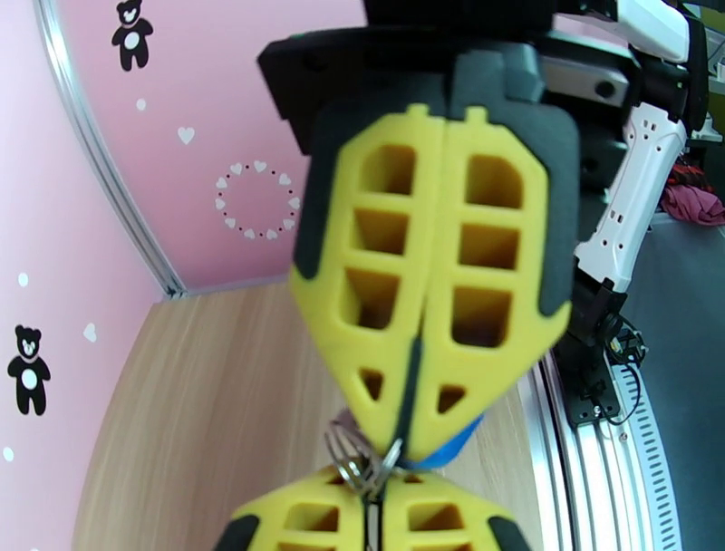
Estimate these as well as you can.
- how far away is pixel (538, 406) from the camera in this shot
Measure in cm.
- Looks like 41.6 centimetres.
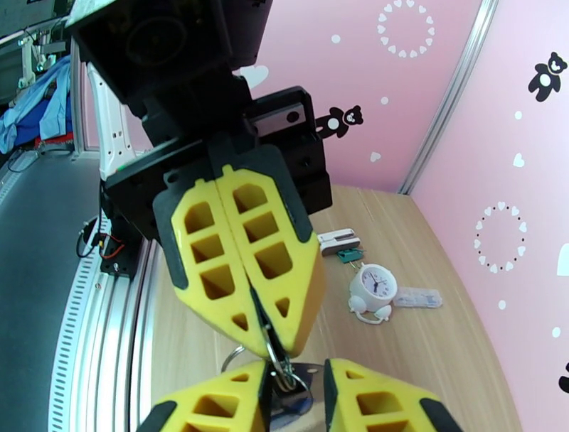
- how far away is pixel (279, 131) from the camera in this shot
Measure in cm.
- Looks like 13.6 centimetres.
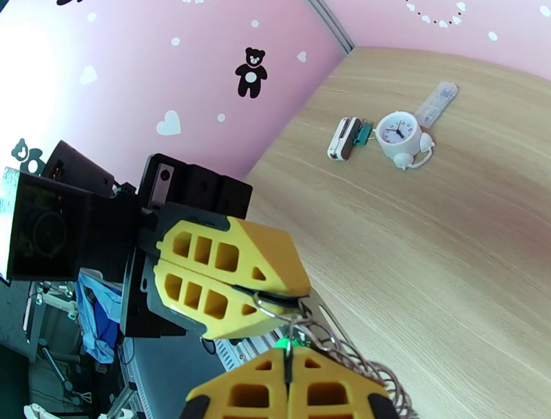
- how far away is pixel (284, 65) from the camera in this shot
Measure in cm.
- Looks like 76.7 centimetres.
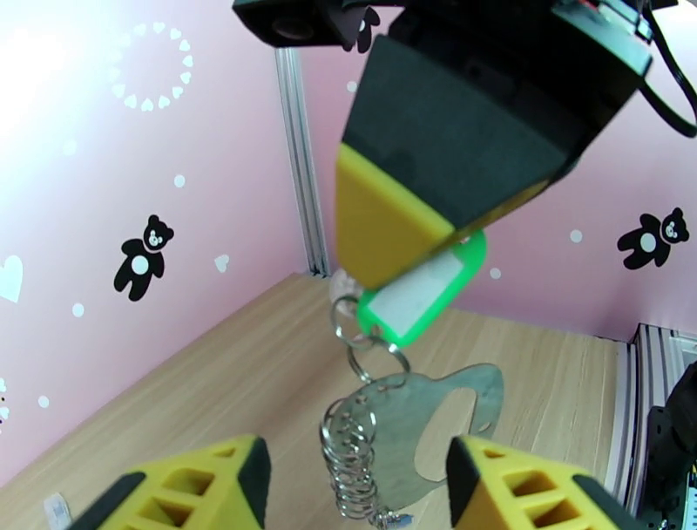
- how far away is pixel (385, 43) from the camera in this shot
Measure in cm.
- Looks like 8.1 centimetres.
